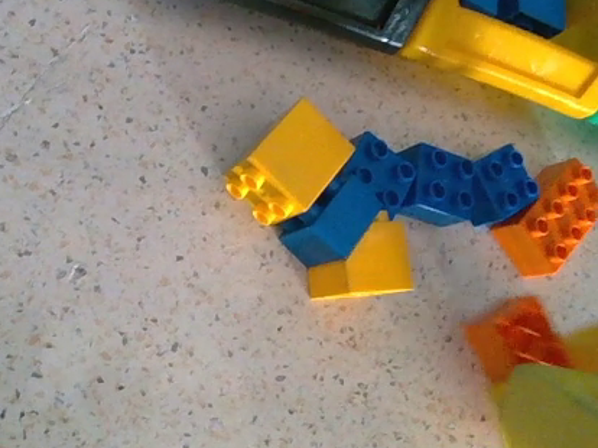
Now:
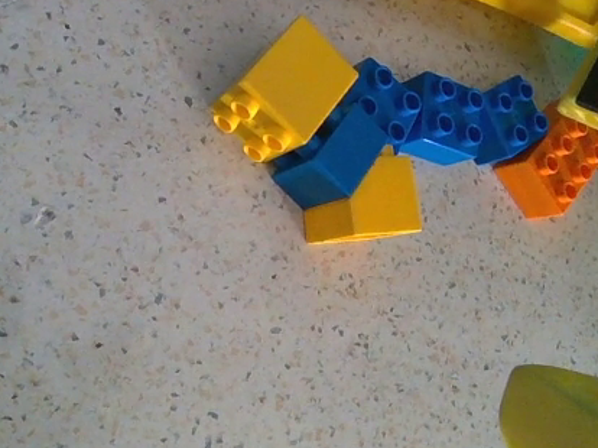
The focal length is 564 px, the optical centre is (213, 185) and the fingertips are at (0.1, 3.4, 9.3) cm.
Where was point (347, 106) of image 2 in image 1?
[345, 176]
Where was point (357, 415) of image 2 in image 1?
out of view
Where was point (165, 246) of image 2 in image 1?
[181, 299]
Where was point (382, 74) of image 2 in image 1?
[378, 146]
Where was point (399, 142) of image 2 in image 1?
[394, 207]
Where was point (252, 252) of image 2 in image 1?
[259, 306]
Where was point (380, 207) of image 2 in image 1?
[373, 268]
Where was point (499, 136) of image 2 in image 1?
[490, 201]
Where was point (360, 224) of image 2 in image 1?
[355, 283]
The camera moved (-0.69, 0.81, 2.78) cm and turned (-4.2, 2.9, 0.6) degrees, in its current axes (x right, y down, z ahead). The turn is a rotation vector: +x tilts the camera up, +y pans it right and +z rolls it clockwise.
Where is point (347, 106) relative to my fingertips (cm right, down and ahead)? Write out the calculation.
In image 1: (345, 176)
Lens distortion: small
Without the rotation = (345, 176) rotated by (4.2, -2.9, -0.6) degrees = (315, 134)
Parallax in x = 315 - 347 = -32 px
Pixels from centre = 315 - 213 = 102 px
Depth = (focal length * move right - pixels from centre * move ahead) / parallax = (564 * (-0.69) - 102 * 2.78) / (-32) = (-389.16 - 283.56) / (-32) = -672.72 / (-32) = 21.0 cm
Right of the camera = (x - centre x) * depth / focal length = (347 - 213) * 21.0 / 564 = 5.0 cm
Down from the camera = (y - centre y) * depth / focal length = (106 - 185) * 21.0 / 564 = -2.9 cm
From the fingertips = (right, down, depth) - fingertips = (5.0, -2.9, 21.0) - (0.1, 3.4, 9.3) = (4.9, -6.3, 11.7) cm
If I closed now, would that point be between the fingertips? no
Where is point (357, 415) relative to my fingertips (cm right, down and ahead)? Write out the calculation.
In image 1: out of view, so can't triangulate
Estimated depth ≈ 21.9 cm
Right of the camera = (x - centre x) * depth / focal length = (357 - 213) * 21.9 / 564 = 5.6 cm
Down from the camera = (y - centre y) * depth / focal length = (415 - 185) * 21.9 / 564 = 8.9 cm
From the fingertips = (right, down, depth) - fingertips = (5.6, 8.9, 21.9) - (0.1, 3.4, 9.3) = (5.5, 5.5, 12.6) cm
If I closed now, would that point be between the fingertips? no
